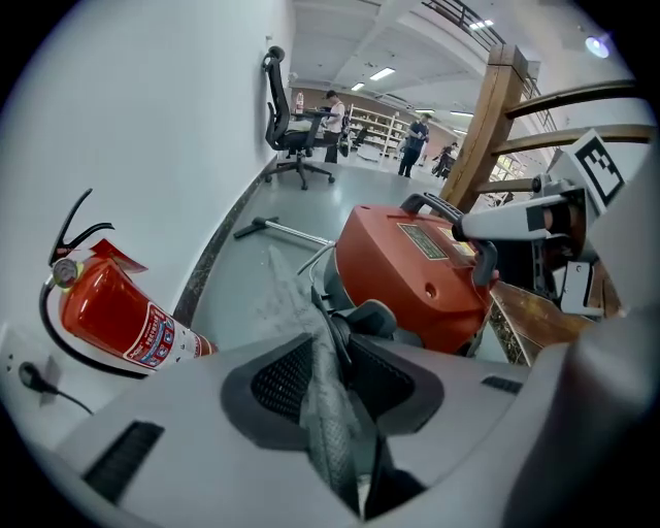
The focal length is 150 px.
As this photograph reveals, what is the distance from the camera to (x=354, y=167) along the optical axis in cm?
229.8

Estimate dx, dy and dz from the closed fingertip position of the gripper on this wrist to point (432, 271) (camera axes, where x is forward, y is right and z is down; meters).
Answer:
(0.010, 0.081, -0.044)

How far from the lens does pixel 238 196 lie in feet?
2.759

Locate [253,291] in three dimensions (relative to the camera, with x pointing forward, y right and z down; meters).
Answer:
(0.541, -0.287, 0.113)

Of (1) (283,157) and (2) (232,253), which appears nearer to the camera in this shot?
(2) (232,253)

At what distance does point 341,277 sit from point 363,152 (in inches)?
227.00

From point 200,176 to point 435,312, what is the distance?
0.758 metres

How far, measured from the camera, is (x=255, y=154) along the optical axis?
3.391 ft

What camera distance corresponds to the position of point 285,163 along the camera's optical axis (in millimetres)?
1461

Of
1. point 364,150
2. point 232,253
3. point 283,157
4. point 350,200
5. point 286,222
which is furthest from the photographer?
point 364,150

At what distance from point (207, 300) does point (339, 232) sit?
73.5cm

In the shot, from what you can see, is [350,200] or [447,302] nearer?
[447,302]

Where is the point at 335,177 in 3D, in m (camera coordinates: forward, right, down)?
(1.673, 0.067, -0.965)

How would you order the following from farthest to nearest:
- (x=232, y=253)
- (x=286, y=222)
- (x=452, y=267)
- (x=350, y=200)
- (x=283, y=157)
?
(x=283, y=157), (x=350, y=200), (x=286, y=222), (x=232, y=253), (x=452, y=267)

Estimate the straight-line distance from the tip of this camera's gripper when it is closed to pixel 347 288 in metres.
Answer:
0.061

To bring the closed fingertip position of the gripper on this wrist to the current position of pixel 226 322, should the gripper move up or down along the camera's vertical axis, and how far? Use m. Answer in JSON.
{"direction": "down", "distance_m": 0.151}

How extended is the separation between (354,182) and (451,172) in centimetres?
117.0

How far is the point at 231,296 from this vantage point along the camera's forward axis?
1.670ft

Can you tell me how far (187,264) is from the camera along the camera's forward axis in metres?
0.426

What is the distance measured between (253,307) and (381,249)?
0.515 m

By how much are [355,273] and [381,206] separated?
0.323 feet

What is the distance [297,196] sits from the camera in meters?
1.171

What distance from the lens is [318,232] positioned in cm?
86.8

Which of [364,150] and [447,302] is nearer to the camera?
[447,302]

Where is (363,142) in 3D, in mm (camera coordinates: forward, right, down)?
(4714, 1202, -4240)

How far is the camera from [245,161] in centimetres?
87.5

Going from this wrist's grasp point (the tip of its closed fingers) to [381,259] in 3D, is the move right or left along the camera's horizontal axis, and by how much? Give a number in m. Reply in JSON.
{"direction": "right", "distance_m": 0.034}
